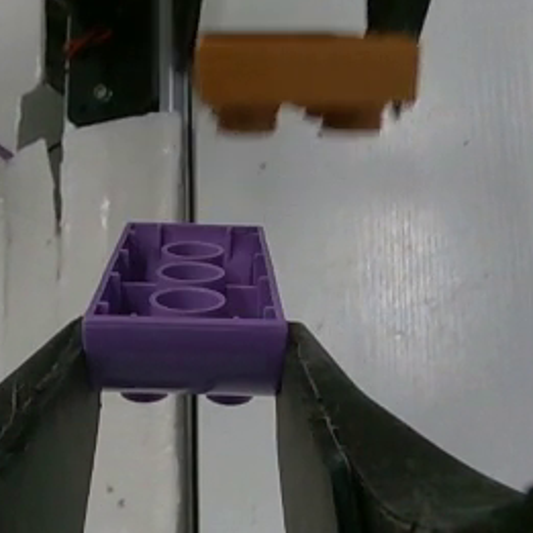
Q1. What's the physical length of the orange-brown brick at x=303, y=78? Measure in cm.
A1. 3.2 centimetres

Q2. I need the width of the orange-brown brick at x=303, y=78. Measure in cm.
A2. 1.2 centimetres

Q3. Where along the depth axis is the orange-brown brick at x=303, y=78, counting from the camera? Measure in cm.
A3. 11.3 centimetres

Q4. How far apart, point to point, are the purple brick at x=190, y=288 and the orange-brown brick at x=303, y=78? Measure in cm.
A4. 4.8 centimetres

